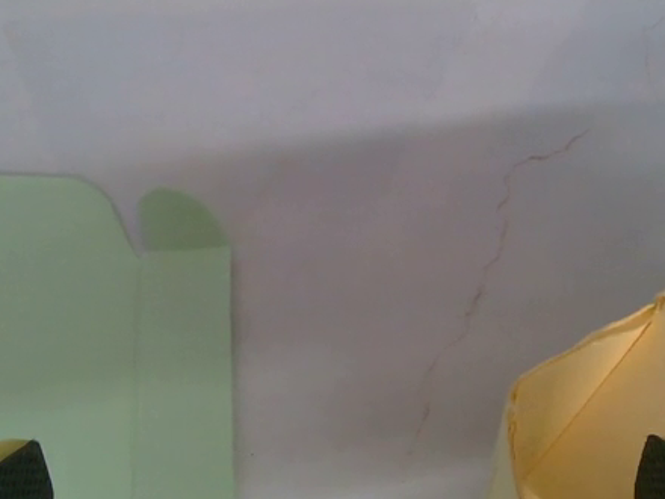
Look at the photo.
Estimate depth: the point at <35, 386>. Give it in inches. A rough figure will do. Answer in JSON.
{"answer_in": 9}
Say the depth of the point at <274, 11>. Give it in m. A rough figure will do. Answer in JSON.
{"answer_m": 0.34}
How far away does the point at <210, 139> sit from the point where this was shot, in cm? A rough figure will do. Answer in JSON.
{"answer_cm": 30}
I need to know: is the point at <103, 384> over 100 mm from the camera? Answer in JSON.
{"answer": true}
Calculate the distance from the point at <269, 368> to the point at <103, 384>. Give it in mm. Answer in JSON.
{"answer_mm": 68}
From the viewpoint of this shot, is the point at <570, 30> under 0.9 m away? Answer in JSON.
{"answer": true}
